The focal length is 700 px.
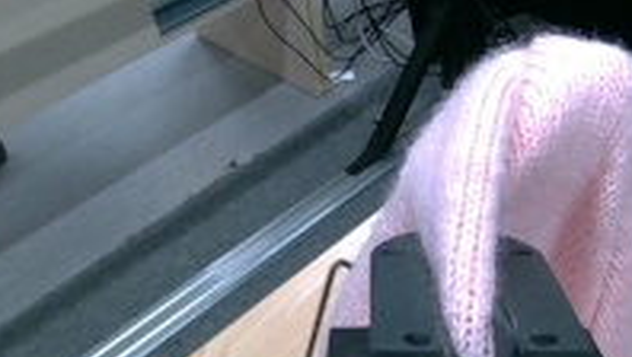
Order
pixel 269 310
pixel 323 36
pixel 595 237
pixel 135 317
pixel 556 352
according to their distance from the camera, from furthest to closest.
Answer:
pixel 323 36 > pixel 135 317 > pixel 269 310 > pixel 595 237 > pixel 556 352

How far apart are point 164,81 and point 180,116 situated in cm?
19.3

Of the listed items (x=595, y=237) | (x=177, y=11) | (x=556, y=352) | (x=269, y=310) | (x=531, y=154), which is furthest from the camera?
(x=177, y=11)

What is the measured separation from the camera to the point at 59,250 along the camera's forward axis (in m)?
1.554

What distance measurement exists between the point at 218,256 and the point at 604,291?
4.440ft

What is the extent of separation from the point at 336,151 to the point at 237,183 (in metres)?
0.244

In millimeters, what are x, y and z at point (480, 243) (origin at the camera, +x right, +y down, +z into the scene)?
(23, 9, 95)

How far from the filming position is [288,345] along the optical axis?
52.9 centimetres

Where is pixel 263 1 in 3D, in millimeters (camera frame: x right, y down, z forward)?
(-121, -420, 1736)

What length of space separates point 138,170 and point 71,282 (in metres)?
0.354

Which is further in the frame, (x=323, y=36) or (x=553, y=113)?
(x=323, y=36)

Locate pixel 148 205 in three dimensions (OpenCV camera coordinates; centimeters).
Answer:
(-37.7, 6.6, 162.3)

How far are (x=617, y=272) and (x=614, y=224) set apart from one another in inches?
0.48

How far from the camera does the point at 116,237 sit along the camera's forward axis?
1559 mm

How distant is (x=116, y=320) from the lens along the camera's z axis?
137.1 cm

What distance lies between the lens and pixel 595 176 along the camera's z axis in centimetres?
13.0

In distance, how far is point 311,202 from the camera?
1.539 metres

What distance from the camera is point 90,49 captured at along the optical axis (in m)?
1.416

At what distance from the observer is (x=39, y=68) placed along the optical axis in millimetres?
1366

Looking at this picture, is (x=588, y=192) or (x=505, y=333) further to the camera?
(x=588, y=192)

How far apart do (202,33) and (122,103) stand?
0.355 meters

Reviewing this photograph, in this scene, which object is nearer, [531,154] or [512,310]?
[512,310]

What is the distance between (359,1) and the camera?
219.5cm
